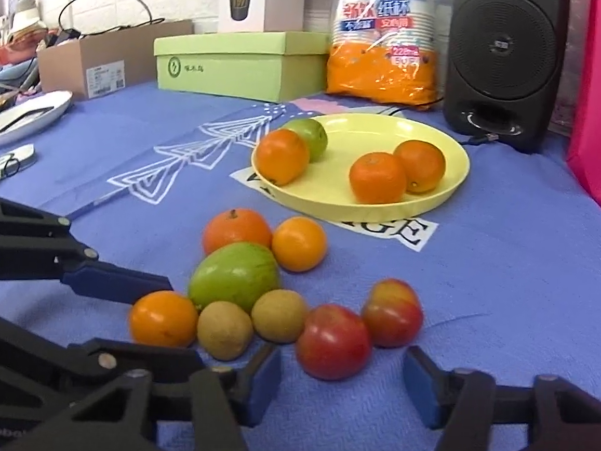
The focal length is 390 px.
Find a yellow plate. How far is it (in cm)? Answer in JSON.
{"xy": [440, 200], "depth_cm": 27.0}
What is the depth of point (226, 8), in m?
0.476
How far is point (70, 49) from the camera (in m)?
0.495
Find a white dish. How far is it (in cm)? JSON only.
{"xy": [22, 117], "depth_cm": 50.3}
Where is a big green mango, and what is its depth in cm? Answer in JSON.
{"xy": [233, 275], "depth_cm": 17.7}
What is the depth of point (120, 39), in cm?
53.7
